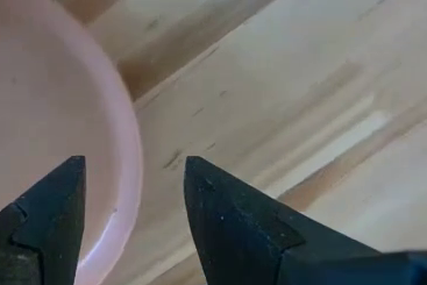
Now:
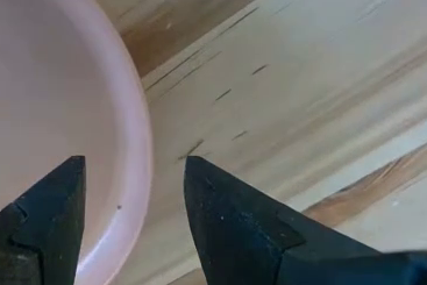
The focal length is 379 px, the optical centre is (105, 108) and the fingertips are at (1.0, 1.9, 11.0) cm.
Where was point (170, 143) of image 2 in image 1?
[156, 154]
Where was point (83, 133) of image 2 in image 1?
[84, 147]
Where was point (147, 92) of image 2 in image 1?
[137, 114]
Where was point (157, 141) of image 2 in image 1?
[146, 152]
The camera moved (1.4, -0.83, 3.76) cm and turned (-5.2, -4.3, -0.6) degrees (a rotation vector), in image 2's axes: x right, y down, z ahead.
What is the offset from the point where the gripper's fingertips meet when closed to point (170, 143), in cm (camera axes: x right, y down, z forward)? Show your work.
Same point in image 1: (156, 154)
Lens distortion: small
Corrected for the turn = (156, 154) rotated by (5.2, 4.3, 0.6) degrees = (185, 120)
Shift in y = 120 − 143 = -23 px
Pixels from centre = 120 − 108 = 12 px
Depth = (focal length × move down − pixels from centre × move ahead) ÷ shift = (379 × (-0.83) − 12 × 3.76) ÷ (-23) = (-314.57 − 45.12) ÷ (-23) = -359.69 ÷ (-23) = 15.6 cm
Right of the camera = (x − centre x) × depth ÷ focal length = (170 − 105) × 15.6 ÷ 379 = 2.7 cm
Down from the camera = (y − centre y) × depth ÷ focal length = (143 − 108) × 15.6 ÷ 379 = 1.4 cm
From the fingertips = (right, down, depth) − fingertips = (2.7, 1.4, 15.6) − (1.0, 1.9, 11.0) = (1.7, -0.5, 4.6) cm
Between the fingers? no
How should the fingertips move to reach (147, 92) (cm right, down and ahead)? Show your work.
Same point in image 1: (137, 114)
Lens distortion: small
Corrected for the turn = (137, 114) rotated by (5.2, 4.3, 0.6) degrees = (166, 80)
Shift in x = 166 − 147 = 19 px
Pixels from centre = 166 − 105 = 61 px
Depth = (focal length × move right − pixels from centre × move ahead) ÷ shift = (379 × 1.4 − 61 × 3.76) ÷ 19 = (530.6 − 229.36) ÷ 19 = 301.24 ÷ 19 = 15.9 cm
Right of the camera = (x − centre x) × depth ÷ focal length = (147 − 105) × 15.9 ÷ 379 = 1.8 cm
Down from the camera = (y − centre y) × depth ÷ focal length = (92 − 108) × 15.9 ÷ 379 = -0.7 cm
From the fingertips = (right, down, depth) − fingertips = (1.8, -0.7, 15.9) − (1.0, 1.9, 11.0) = (0.8, -2.6, 4.9) cm
Between the fingers? no
